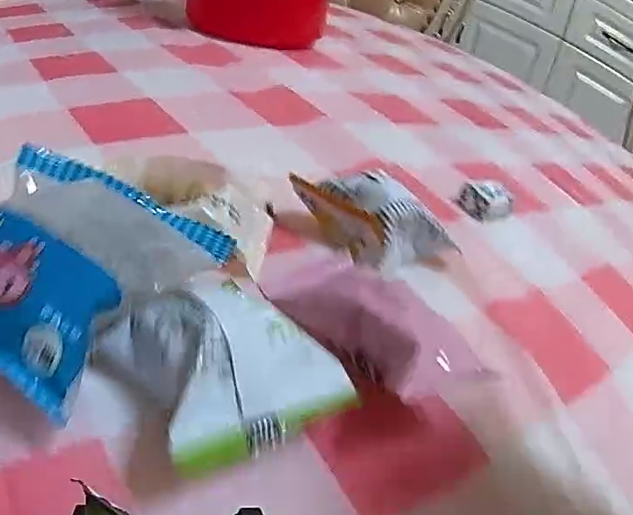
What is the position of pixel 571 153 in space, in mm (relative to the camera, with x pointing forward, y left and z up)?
(508, -265, 117)

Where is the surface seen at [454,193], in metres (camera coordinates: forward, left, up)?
(0.315, -0.083, 0.040)

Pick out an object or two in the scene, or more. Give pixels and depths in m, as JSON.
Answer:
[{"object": "pink packet", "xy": [377, 322], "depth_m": 0.162}, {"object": "small wrapped candy", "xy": [486, 199], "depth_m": 0.293}, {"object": "white-and-green packet", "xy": [254, 374], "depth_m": 0.120}, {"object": "blue packet", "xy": [8, 286], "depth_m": 0.116}, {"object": "orange-and-white packet", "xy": [368, 212], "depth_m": 0.215}]

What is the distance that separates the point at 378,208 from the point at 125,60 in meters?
0.257

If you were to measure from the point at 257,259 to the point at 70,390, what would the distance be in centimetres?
10.2

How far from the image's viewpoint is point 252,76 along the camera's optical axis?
0.390 metres

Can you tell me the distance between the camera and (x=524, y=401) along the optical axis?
0.189 m

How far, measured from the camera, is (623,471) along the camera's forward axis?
0.179 metres

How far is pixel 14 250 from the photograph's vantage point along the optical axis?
122 mm

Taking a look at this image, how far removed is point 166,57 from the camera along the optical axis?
390mm

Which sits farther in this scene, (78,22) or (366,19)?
(366,19)

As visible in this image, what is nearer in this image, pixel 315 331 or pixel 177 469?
pixel 177 469

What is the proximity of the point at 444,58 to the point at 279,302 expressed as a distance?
0.585 metres

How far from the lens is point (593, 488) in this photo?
0.166m

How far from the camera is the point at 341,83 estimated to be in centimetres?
43.1

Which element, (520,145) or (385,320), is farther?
(520,145)

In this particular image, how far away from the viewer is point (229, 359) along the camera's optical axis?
11.9 cm

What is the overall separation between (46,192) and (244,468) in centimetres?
9.5
